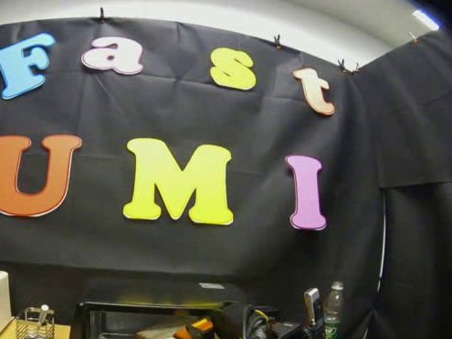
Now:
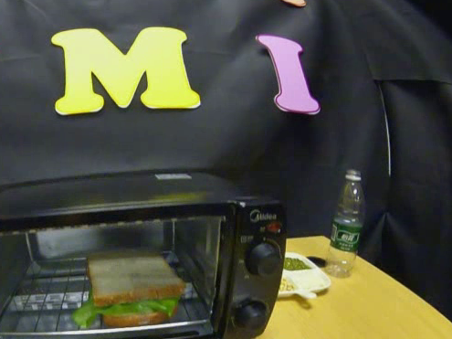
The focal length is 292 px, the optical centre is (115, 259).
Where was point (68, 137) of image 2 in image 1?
[129, 236]
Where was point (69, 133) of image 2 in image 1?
[130, 233]
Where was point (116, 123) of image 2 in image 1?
[167, 231]
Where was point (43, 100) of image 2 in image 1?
[114, 201]
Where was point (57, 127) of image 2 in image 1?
[121, 226]
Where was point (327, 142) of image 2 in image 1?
[328, 252]
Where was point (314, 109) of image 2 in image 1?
[321, 225]
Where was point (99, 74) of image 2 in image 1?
[160, 186]
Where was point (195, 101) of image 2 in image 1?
[229, 219]
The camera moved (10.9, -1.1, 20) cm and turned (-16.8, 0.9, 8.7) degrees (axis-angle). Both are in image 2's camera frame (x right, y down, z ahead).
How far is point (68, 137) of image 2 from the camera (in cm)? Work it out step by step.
Same point in image 1: (129, 236)
Lens distortion: too large to triangulate
Depth ≈ 60.4 cm
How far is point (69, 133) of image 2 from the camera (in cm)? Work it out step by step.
Same point in image 1: (130, 233)
Lens distortion: too large to triangulate
Depth ≈ 60.0 cm
